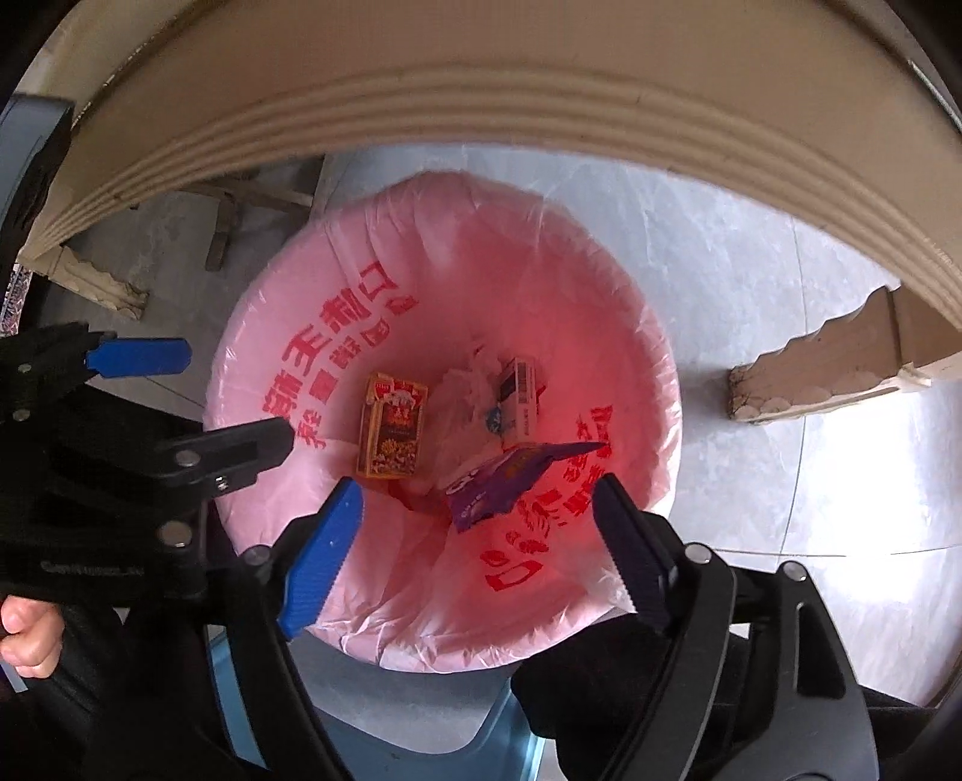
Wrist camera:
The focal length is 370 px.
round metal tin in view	no
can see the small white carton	yes
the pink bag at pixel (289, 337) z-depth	22 cm
